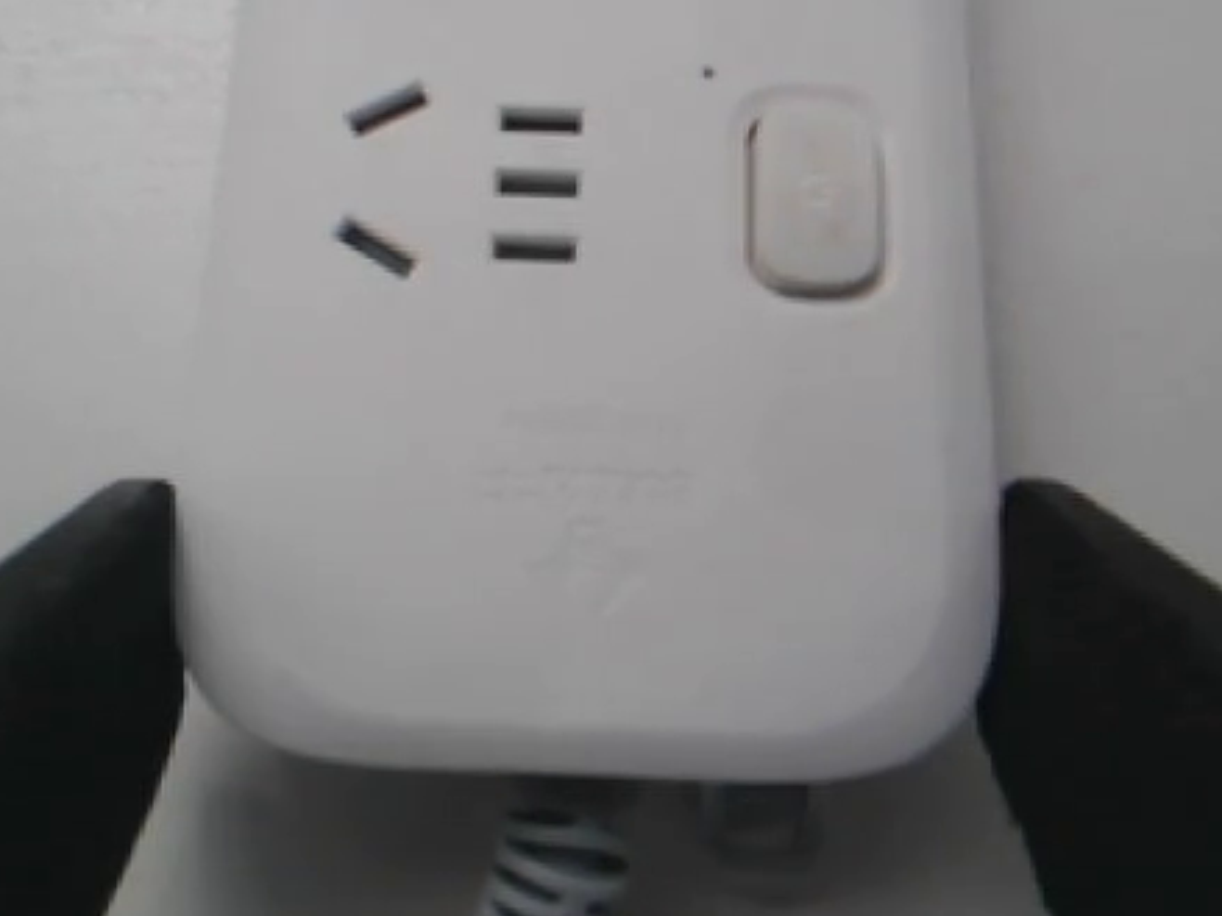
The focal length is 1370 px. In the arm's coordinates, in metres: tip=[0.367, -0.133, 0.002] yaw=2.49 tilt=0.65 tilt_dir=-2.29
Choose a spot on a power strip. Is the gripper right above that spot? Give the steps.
Power strip: at (585, 360)
Going straight down, the gripper lands at: (598, 635)
Error right in the picture ≈ -0.001 m
Error up in the picture ≈ 0.022 m
Picture right, in the arm's axes = (cos(yaw), sin(yaw)) = (cos(2.49), sin(2.49)) = (-0.795, 0.606)
Picture up, in the arm's axes = (-sin(yaw), cos(yaw)) = (-0.606, -0.795)
Move = error right × picture right + error up × picture up = -0.001 × (-0.795, 0.606) + 0.022 × (-0.606, -0.795) = (-0.013, -0.018) m
Target = tip + move = (0.367, -0.133) + (-0.013, -0.018) = (0.354, -0.151) m
Distance to move = √((-0.013)² + (-0.018)²) = 0.022 m
Lined up (within 0.02 m)? 0.022 ≥ 0.02, so no
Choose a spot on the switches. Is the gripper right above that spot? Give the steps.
Switches: at (811, 193)
Going straight down, the gripper lands at: (598, 635)
Error right in the picture ≈ 0.019 m
Error up in the picture ≈ 0.037 m
Picture right, in the arm's axes = (cos(yaw), sin(yaw)) = (cos(2.49), sin(2.49)) = (-0.795, 0.606)
Picture up, in the arm's axes = (-sin(yaw), cos(yaw)) = (-0.606, -0.795)
Move = error right × picture right + error up × picture up = 0.019 × (-0.795, 0.606) + 0.037 × (-0.606, -0.795) = (-0.038, -0.018) m
Target = tip + move = (0.367, -0.133) + (-0.038, -0.018) = (0.329, -0.151) m
Distance to move = √((-0.038)² + (-0.018)²) = 0.042 m
Lined up (within 0.02 m)? 0.042 ≥ 0.02, so no
